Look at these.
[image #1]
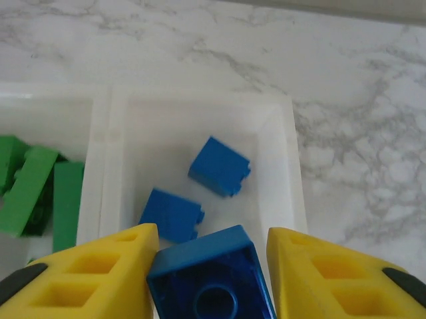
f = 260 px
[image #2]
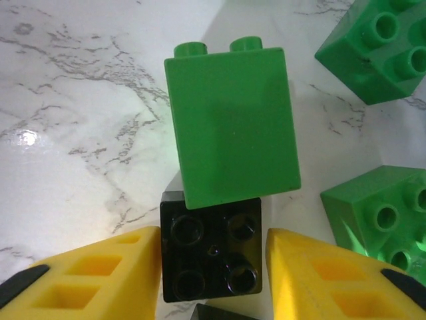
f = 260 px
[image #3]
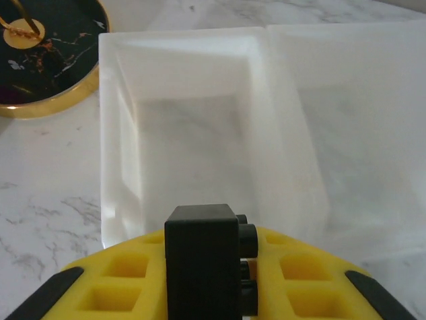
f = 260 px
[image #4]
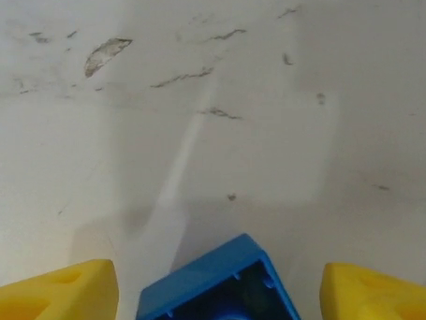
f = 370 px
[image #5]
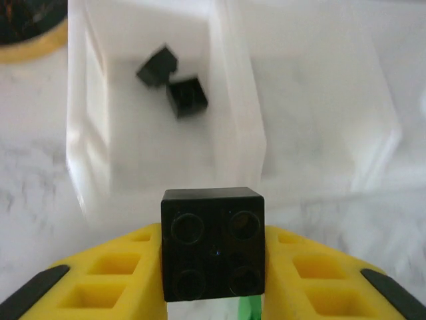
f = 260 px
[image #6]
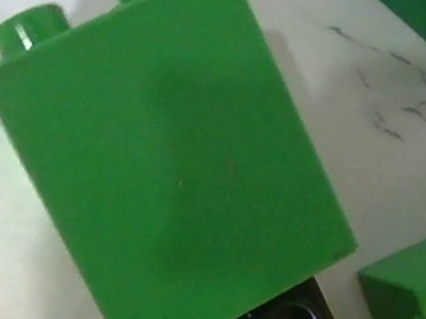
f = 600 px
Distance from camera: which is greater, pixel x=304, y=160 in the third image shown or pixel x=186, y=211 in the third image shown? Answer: pixel x=304, y=160 in the third image shown
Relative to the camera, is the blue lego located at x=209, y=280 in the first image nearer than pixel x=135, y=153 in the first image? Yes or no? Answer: Yes
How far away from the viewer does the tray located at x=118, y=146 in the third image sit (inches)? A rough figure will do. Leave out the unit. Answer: 6
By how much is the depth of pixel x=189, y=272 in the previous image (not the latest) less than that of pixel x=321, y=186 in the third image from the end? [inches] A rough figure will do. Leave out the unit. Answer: 1
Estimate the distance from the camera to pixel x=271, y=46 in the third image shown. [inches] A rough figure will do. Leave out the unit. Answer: 8
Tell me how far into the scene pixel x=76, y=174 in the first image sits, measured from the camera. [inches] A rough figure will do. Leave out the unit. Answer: 7
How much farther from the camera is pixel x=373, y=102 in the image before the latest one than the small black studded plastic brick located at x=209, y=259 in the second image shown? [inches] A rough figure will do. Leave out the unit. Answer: 5
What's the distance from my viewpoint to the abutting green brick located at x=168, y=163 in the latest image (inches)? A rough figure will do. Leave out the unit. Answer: 3
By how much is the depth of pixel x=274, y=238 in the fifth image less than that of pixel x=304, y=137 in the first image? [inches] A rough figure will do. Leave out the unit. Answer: 7
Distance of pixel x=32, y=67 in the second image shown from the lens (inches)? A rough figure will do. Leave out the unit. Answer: 3
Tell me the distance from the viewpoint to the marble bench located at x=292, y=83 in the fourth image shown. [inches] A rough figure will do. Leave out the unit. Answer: 4
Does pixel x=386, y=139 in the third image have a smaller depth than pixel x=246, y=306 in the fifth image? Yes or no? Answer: No
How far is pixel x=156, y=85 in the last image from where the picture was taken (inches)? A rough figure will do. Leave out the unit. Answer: 3
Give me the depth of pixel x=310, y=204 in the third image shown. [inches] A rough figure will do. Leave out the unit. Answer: 6
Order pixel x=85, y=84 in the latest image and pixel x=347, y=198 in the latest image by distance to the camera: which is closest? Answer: pixel x=85, y=84 in the latest image
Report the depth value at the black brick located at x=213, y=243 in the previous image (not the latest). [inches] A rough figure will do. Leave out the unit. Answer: 3
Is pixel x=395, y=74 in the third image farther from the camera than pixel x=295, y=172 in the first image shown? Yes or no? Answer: Yes
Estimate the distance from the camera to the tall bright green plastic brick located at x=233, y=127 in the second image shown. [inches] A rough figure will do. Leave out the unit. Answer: 3
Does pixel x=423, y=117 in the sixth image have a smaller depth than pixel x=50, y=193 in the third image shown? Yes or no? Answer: Yes
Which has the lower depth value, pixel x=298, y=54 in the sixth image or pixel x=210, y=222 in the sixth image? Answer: pixel x=210, y=222 in the sixth image
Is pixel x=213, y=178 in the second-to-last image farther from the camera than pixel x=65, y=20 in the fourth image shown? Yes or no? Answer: Yes
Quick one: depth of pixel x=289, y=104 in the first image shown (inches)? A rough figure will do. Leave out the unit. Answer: 7
